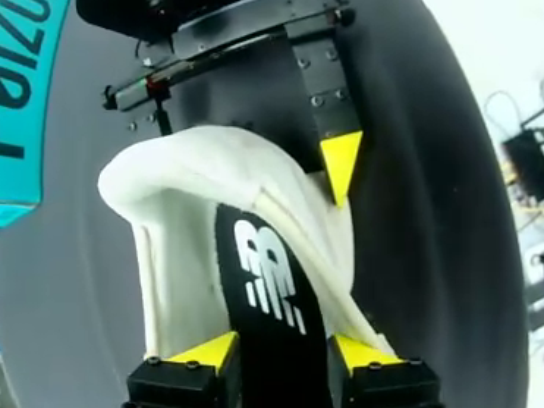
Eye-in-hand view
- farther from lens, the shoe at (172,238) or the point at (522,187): The point at (522,187).
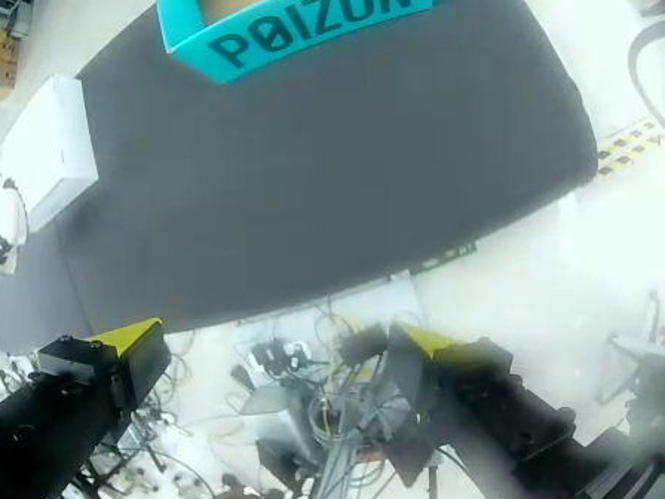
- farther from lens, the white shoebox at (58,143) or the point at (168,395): The point at (168,395).
